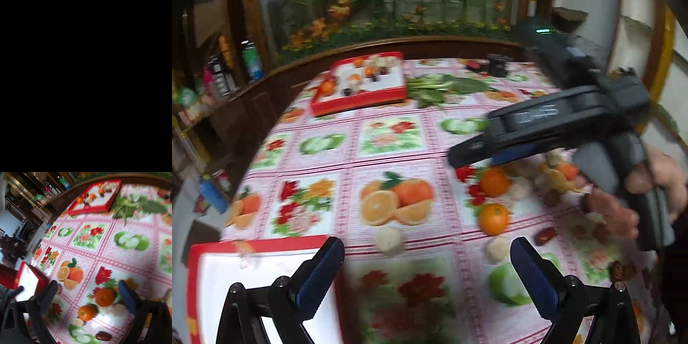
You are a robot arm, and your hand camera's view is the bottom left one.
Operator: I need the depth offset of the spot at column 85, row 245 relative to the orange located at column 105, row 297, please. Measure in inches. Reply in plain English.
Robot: 3.8 in more distance.
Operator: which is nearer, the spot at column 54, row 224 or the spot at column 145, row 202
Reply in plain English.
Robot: Going with the spot at column 145, row 202.
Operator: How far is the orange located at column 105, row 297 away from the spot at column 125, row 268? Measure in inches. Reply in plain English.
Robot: Just about 2.7 in.
